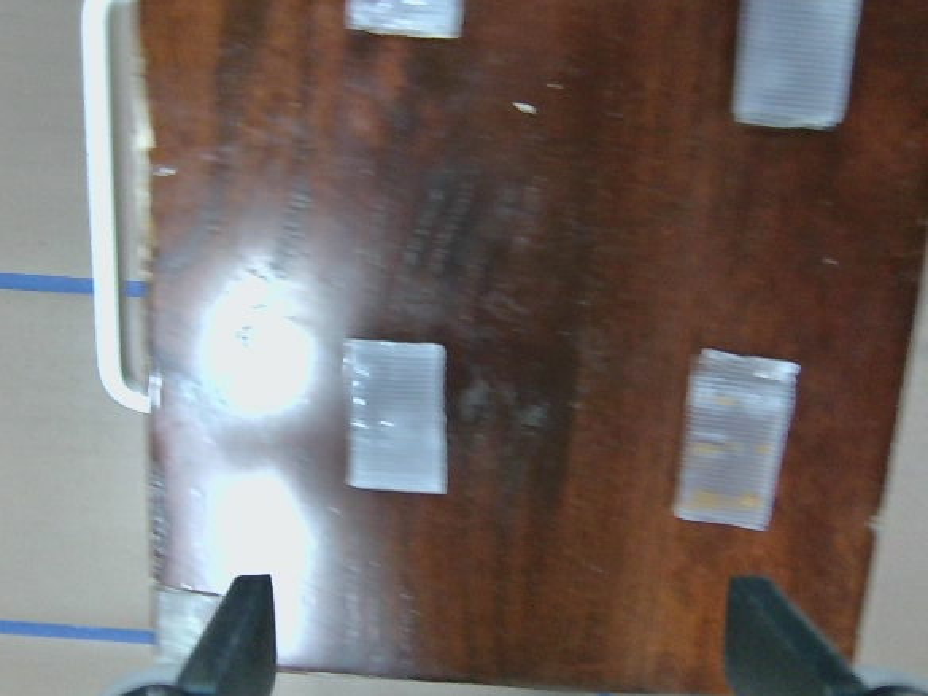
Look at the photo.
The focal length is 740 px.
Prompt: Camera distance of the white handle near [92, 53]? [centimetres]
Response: 29.9

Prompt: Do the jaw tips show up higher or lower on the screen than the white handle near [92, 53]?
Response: Lower.

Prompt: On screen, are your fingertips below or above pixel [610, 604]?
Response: Above.

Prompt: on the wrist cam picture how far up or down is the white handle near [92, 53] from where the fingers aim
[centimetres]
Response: up: 12.8

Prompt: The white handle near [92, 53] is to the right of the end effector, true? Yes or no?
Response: No.

